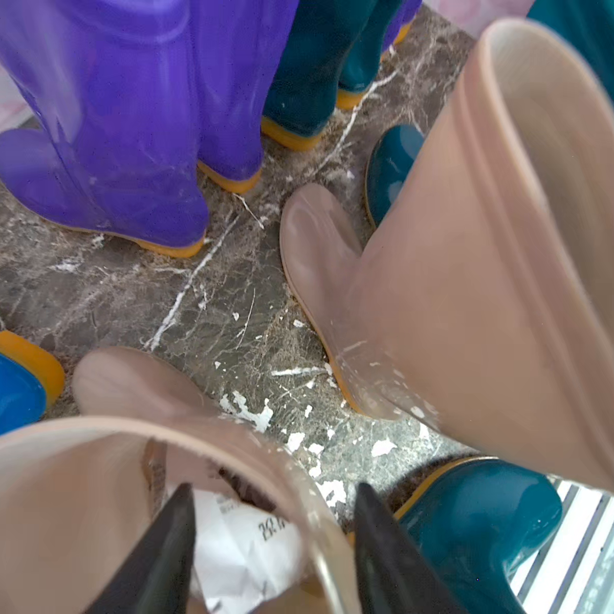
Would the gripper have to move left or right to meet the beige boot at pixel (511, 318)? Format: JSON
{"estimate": "right"}

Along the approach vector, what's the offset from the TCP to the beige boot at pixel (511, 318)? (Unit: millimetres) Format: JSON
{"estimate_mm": 47}

